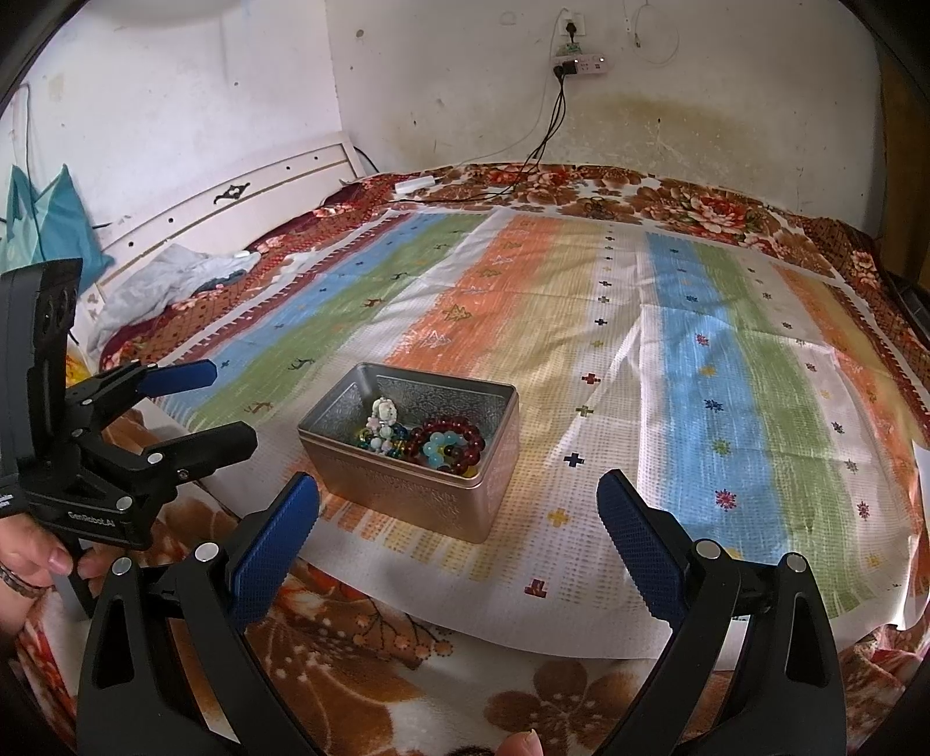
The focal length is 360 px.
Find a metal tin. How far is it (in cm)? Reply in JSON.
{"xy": [440, 502], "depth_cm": 21.0}
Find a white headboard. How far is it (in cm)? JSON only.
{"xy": [227, 216], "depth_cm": 86.1}
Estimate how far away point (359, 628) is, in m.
0.187
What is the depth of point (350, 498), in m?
0.263
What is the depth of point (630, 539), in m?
0.088
